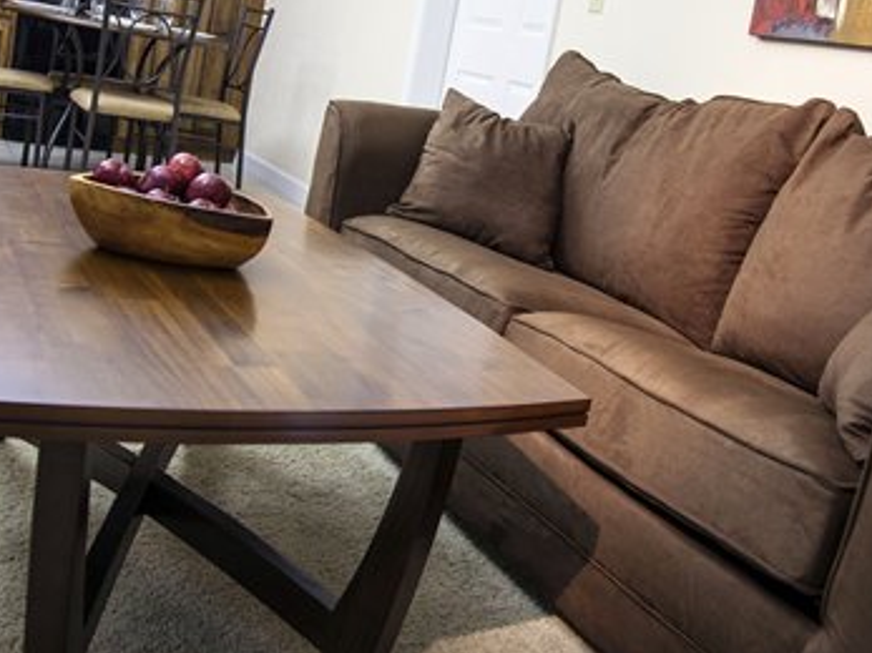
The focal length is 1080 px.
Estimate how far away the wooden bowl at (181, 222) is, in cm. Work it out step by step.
Edge pixels: (71, 204), (272, 229)
True size ≈ 30.9 cm
Size in pixels = √((272 - 71)² + (229 - 204)²) = 203 px
Distance from the camera = focal length · true size / size in pixels = 1080 · 30.9 / 203 = 164.4 cm
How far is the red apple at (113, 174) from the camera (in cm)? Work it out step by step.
Edge pixels: (91, 172), (135, 182)
True size ≈ 7.2 cm
Size in pixels = √((135 - 91)² + (182 - 172)²) = 45 px
Distance from the camera = focal length · true size / size in pixels = 1080 · 7.2 / 45 = 172.8 cm
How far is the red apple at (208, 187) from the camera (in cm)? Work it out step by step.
Edge pixels: (187, 186), (232, 195)
True size ≈ 7.3 cm
Size in pixels = √((232 - 187)² + (195 - 186)²) = 46 px
Distance from the camera = focal length · true size / size in pixels = 1080 · 7.3 / 46 = 171.4 cm
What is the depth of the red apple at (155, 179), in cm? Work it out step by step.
Edge pixels: (136, 183), (180, 183)
True size ≈ 6.9 cm
Size in pixels = 180 - 136 = 44 px
Distance from the camera = focal length · true size / size in pixels = 1080 · 6.9 / 44 = 169.4 cm
